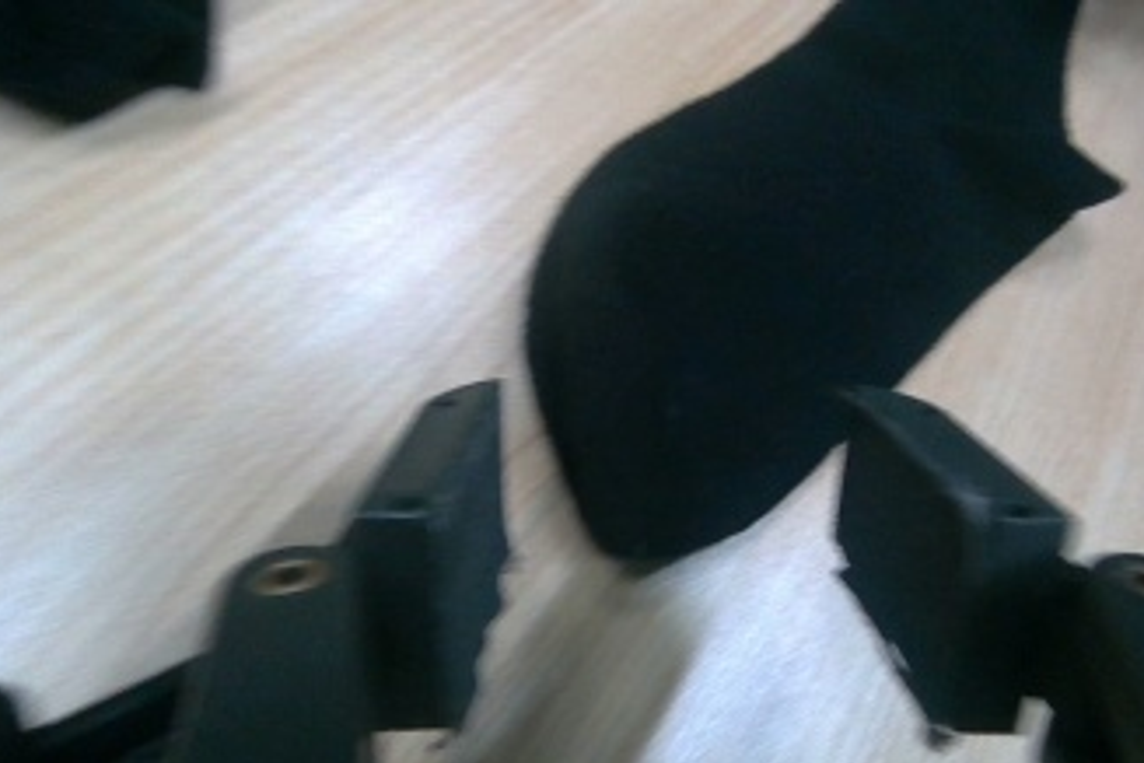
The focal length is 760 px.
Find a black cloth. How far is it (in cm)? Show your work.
Position in the image: (788, 232)
Endpoints: (686, 106), (917, 360)
Size in the image = √((917 − 686)² + (360 − 106)²) = 343 px
Physical size ≈ 7.8 cm
Depth = focal length × physical size / size in the image = 760 × 7.8 / 343 = 17.3 cm
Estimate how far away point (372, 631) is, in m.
0.07
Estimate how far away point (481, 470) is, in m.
0.09
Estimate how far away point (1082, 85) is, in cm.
24.2
